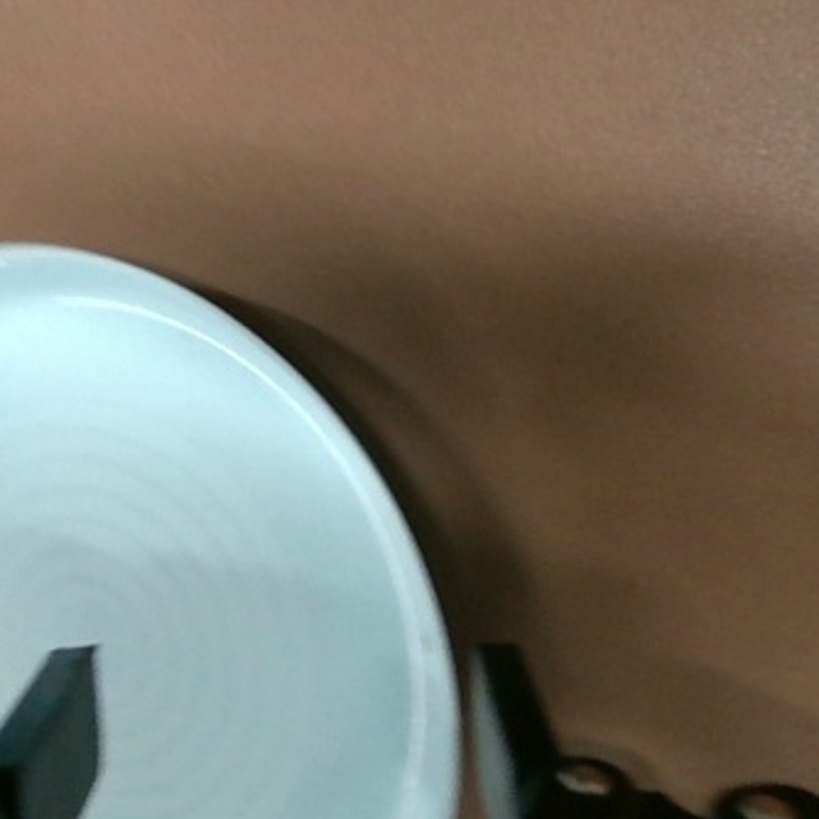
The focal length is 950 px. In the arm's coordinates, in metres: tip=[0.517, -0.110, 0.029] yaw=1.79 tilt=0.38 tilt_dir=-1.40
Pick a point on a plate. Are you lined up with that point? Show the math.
Plate: pixel (28, 452)
Where the gripper would land: (353, 615)
Error right in the image ≈ -0.081 m
Error up in the image ≈ 0.028 m
Image right, in the arm's axes = (cos(yaw), sin(yaw)) = (cos(1.79), sin(1.79)) = (-0.217, 0.976)
Image up, in the arm's axes = (-sin(yaw), cos(yaw)) = (-0.976, -0.217)
Move = error right × image right + error up × image up = -0.081 × (-0.217, 0.976) + 0.028 × (-0.976, -0.217) = (-0.010, -0.085) m
Target = tip + move = (0.517, -0.110) + (-0.010, -0.085) = (0.507, -0.195) m
Length of the move = √((-0.010)² + (-0.085)²) = 0.086 m
Lined up (within 0.02 m)? 0.086 ≥ 0.02, so no
